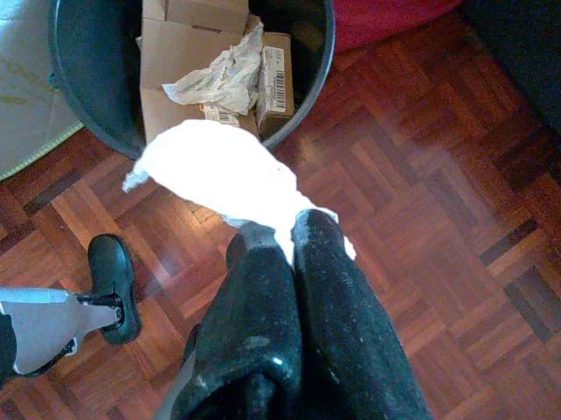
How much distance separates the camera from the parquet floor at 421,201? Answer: 64.8 cm.
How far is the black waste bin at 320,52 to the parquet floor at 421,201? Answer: 37.5 cm.
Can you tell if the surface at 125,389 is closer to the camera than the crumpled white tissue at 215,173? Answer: No.
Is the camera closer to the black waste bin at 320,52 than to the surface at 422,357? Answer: Yes.
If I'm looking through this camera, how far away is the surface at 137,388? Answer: 65.6 cm.
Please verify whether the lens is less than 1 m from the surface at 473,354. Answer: Yes.
